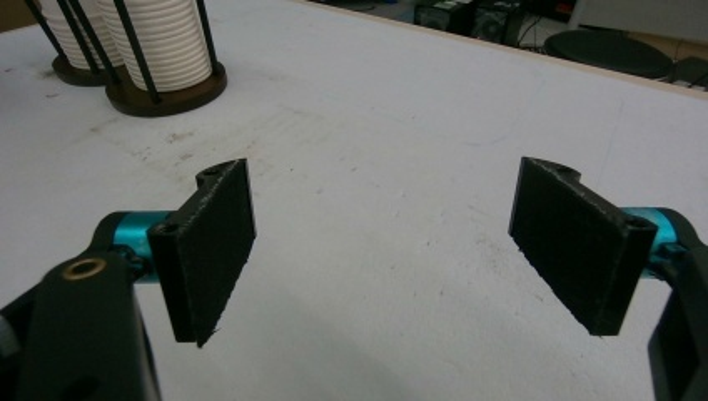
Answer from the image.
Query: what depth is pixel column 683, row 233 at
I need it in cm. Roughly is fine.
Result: Pixel column 683, row 233 sits about 8 cm away.
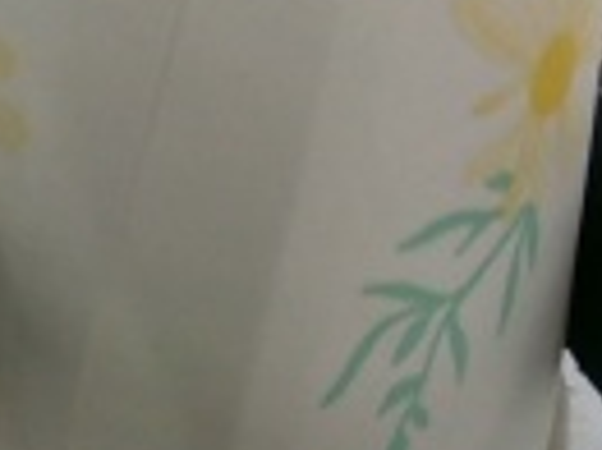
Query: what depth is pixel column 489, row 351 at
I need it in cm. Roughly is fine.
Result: Pixel column 489, row 351 sits about 9 cm away.
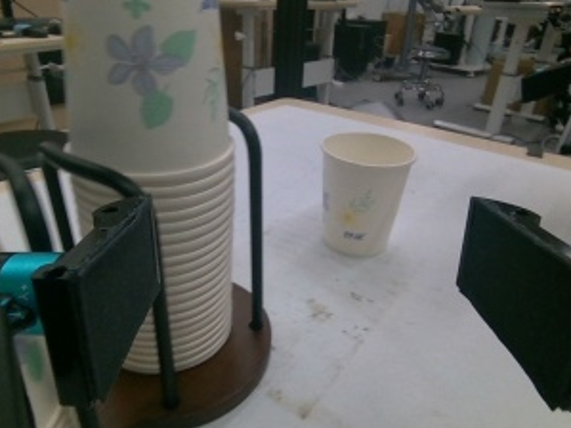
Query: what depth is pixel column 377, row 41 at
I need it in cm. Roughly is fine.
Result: Pixel column 377, row 41 sits about 407 cm away.
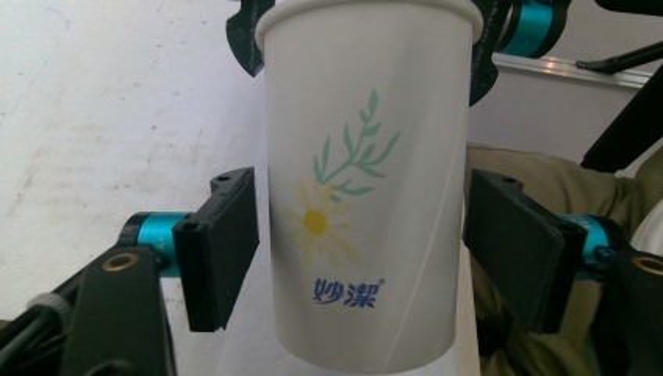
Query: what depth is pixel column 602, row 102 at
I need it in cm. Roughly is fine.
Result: Pixel column 602, row 102 sits about 111 cm away.
